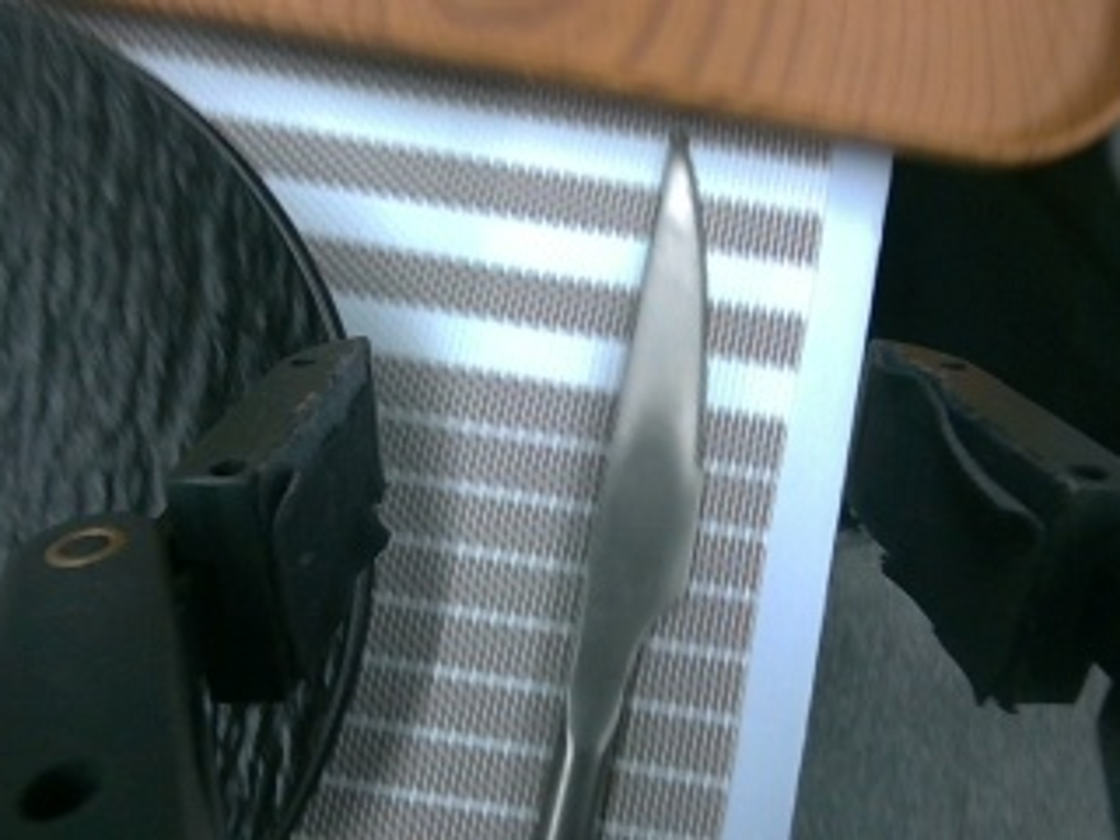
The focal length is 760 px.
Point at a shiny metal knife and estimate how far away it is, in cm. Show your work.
Pixel: (642, 530)
Opposite edges: (603, 486), (699, 505)
Size in pixels = √((699 − 603)² + (505 − 486)²) = 98 px
Real size ≈ 2.1 cm
Distance from the camera = focal length × real size ÷ size in pixels = 760 × 2.1 ÷ 98 = 16.3 cm
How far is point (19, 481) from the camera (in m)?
0.15
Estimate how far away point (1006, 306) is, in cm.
22.3
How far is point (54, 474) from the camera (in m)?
0.15
